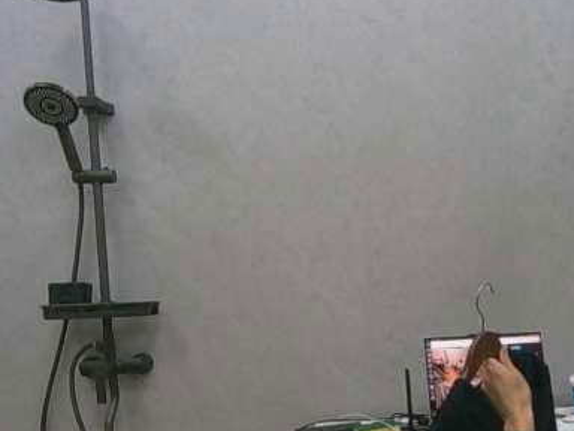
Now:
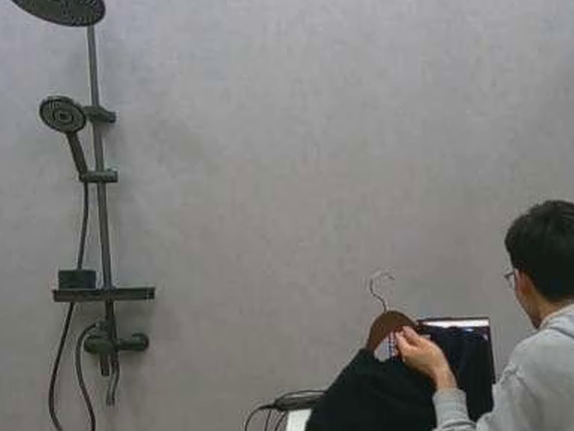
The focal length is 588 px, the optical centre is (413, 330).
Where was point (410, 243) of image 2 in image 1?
[447, 248]
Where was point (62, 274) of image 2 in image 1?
[53, 288]
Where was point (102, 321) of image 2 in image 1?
[100, 340]
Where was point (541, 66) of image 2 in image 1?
out of view
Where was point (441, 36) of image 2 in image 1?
[482, 12]
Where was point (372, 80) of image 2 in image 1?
[404, 63]
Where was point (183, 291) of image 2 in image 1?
[190, 305]
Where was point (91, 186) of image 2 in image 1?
[87, 187]
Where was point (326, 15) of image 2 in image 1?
out of view
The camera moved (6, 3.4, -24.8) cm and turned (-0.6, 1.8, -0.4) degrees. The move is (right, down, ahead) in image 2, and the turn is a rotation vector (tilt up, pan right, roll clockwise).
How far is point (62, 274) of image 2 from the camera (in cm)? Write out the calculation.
In image 1: (53, 288)
Lens distortion: small
Without the rotation = (53, 288) rotated by (0.6, -1.8, 0.4) degrees = (27, 278)
Shift in x = 27 - 62 = -35 px
Pixels from centre = 27 - 413 = -386 px
Depth = (focal length · move right - pixels from centre · move ahead) / shift = (588 · 6 - (-386) · (-24.8)) / (-35) = (3528 - 9572.8) / (-35) = -6044.8 / (-35) = 172.7 cm
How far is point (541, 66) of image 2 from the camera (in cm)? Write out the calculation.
In image 1: out of view, so can't triangulate
Estimated depth ≈ 200.1 cm
